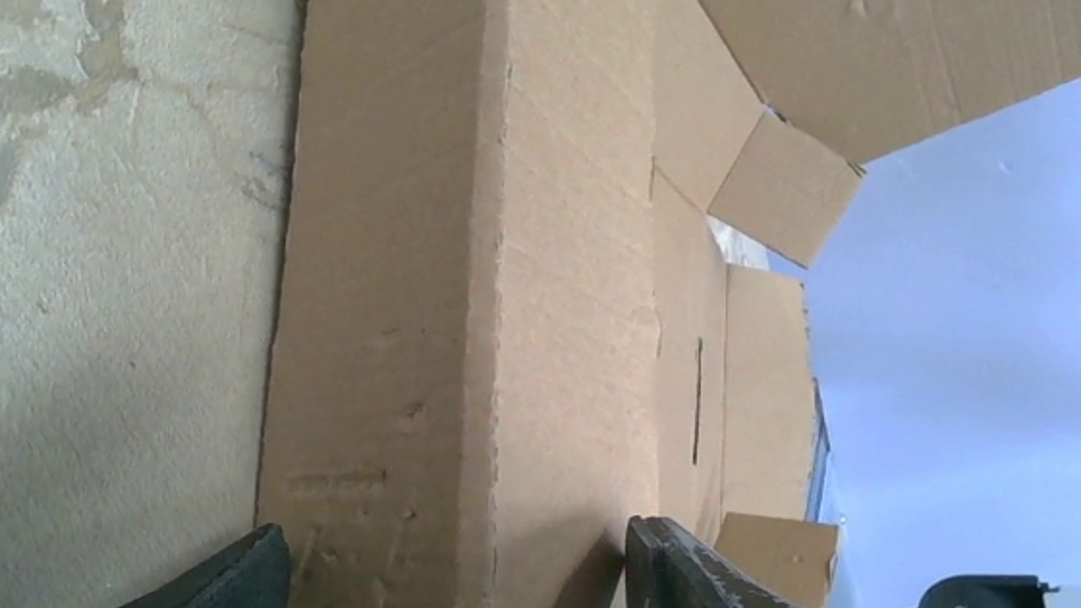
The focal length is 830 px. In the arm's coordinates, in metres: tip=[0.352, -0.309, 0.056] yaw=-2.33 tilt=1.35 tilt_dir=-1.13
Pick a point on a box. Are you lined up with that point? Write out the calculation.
Box: at (543, 379)
Where the gripper would land if lowered straight down: (468, 531)
Offset right in the image: about -0.005 m (measured in the arm's xy plane; from this camera angle, the point appears right of the landing spot)
Offset up in the image: about 0.024 m
Image right, in the arm's axes = (cos(yaw), sin(yaw)) = (cos(-2.33), sin(-2.33)) = (-0.688, -0.725)
Image up, in the arm's axes = (-sin(yaw), cos(yaw)) = (0.725, -0.688)
Move = offset right * image right + offset up * image up = -0.005 * (-0.688, -0.725) + 0.024 * (0.725, -0.688) = (0.021, -0.013) m
New position = tip + move = (0.352, -0.309) + (0.021, -0.013) = (0.373, -0.322) m
Length of the move = sqrt(0.021^2 + (-0.013)^2) = 0.025 m
Lined up (within 0.02 m)? 0.025 >= 0.02, so no
